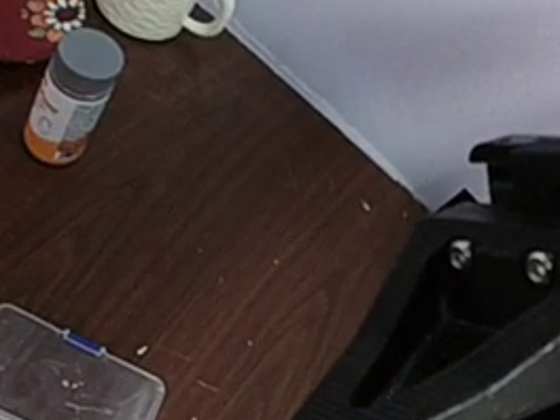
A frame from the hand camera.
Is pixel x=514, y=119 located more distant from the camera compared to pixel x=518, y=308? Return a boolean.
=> True
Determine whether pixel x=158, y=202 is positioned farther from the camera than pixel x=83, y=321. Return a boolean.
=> True
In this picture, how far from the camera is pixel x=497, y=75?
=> 72.5cm
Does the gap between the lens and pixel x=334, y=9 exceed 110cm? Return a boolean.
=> False
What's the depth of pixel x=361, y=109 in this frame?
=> 82.4cm
